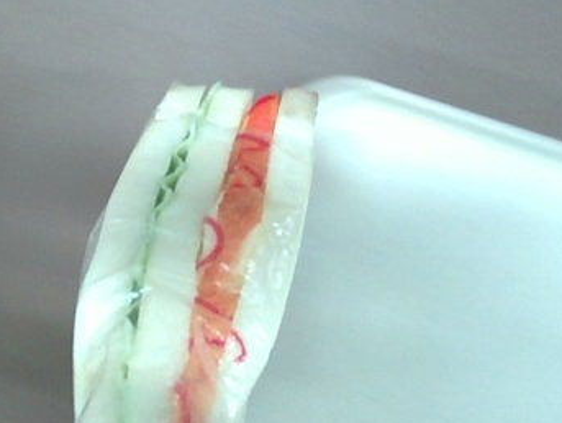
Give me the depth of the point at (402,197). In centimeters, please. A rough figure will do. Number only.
28

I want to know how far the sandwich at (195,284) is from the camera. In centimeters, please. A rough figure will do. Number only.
14

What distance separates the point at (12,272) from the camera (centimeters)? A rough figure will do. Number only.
29

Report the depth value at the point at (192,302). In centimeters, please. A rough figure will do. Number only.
13

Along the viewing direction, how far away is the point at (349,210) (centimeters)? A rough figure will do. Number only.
28

